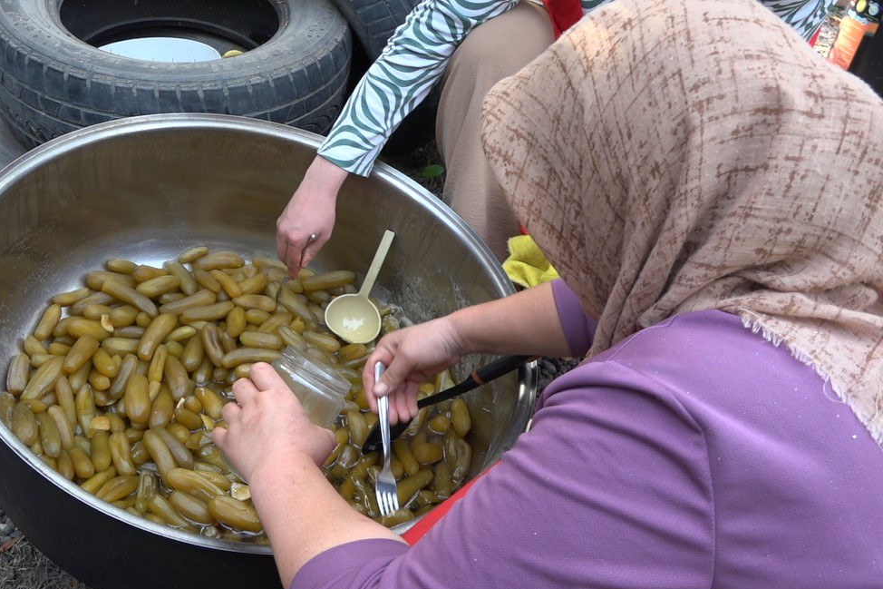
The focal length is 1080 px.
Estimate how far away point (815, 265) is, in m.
0.787
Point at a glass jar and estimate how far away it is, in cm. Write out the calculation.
Location: (314, 385)
Opposite edges: (283, 350), (338, 417)
Span in the image = sqrt((338 - 283)^2 + (417 - 350)^2) = 87 px
True span: about 10.2 cm
Depth = focal length * true span / span in the image = 1080 * 10.2 / 87 = 126.6 cm
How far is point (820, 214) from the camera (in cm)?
77.4
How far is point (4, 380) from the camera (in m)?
1.444
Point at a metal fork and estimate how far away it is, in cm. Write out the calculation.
Location: (385, 466)
Opposite edges: (381, 363), (388, 515)
Span in the image = sqrt((388 - 381)^2 + (515 - 363)^2) = 152 px
True span: about 17.5 cm
Depth = focal length * true span / span in the image = 1080 * 17.5 / 152 = 124.3 cm
